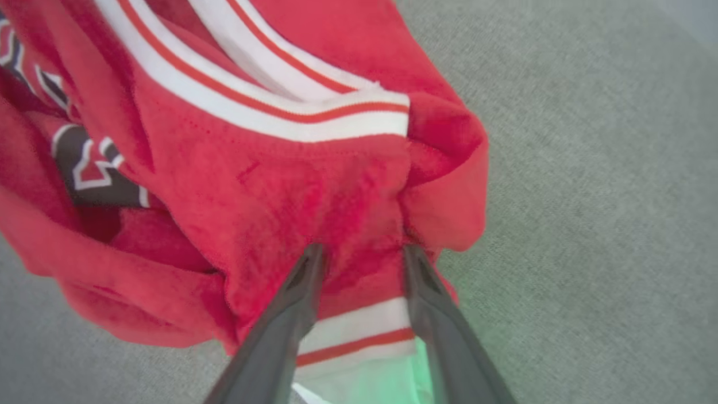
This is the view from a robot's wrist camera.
the garment located at (249, 186) z distance from camera (metres)	0.106
the spot at pixel (400, 117) observed depth (metres)	0.108
Euclidean the spot at pixel (400, 117)–the garment located at (249, 186) (metres)	0.062
relative depth the spot at pixel (99, 383) wrt the spot at pixel (262, 258) (metres)	0.037
the spot at pixel (341, 287) z distance from camera (metres)	0.104
the spot at pixel (572, 371) depth estimate (metres)	0.128
the spot at pixel (425, 38) depth value (metres)	0.154
